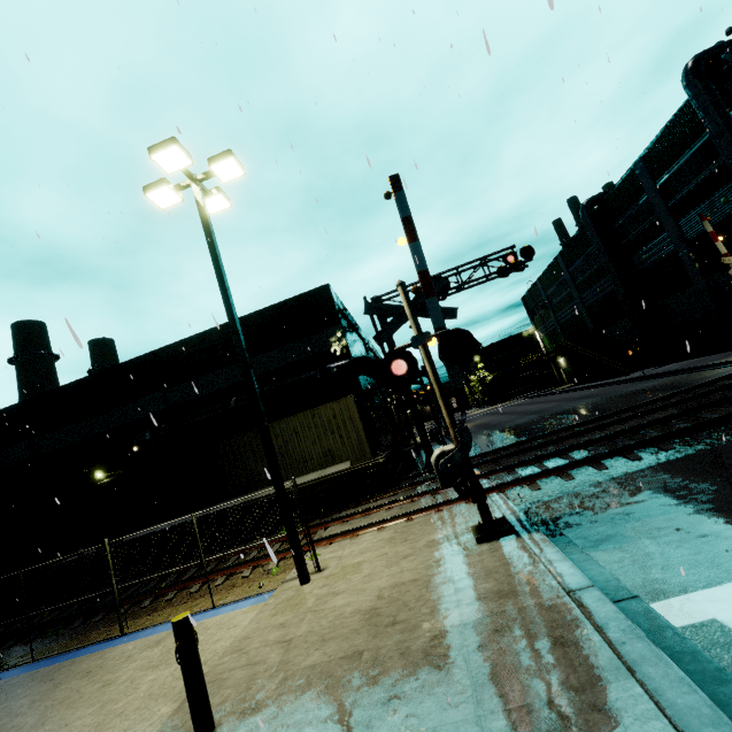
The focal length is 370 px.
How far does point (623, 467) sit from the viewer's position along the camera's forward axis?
340 inches

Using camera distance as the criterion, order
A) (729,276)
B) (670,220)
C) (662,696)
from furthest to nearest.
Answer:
1. (670,220)
2. (729,276)
3. (662,696)

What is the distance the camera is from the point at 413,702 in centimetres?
341

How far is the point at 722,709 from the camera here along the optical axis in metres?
2.64

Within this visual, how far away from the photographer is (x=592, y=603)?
3903mm

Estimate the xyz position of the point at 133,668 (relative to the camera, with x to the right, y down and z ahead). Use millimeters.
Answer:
(-4097, 5340, 6505)

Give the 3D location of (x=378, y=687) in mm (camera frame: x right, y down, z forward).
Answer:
(130, 3295, 3767)

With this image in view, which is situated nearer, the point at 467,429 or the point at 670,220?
the point at 467,429

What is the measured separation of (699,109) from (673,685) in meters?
28.3

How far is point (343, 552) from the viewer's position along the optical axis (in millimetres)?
8834

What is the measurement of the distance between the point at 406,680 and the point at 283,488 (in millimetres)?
4694

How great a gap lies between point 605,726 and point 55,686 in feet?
30.3

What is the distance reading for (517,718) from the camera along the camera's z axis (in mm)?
2889

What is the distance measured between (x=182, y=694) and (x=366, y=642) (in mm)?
2788

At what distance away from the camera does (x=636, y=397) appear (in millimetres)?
20132

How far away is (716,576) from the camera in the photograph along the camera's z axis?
4.13 metres

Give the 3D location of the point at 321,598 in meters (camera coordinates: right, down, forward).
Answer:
(-0.79, 4.13, 6.54)

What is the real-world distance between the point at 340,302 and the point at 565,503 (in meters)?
17.4

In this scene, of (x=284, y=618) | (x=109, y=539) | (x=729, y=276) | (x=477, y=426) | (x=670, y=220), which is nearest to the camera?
(x=284, y=618)

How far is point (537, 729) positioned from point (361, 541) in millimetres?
6793

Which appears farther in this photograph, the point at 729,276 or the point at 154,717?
the point at 729,276

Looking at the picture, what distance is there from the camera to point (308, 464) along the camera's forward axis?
1464cm

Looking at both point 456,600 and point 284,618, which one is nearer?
point 456,600
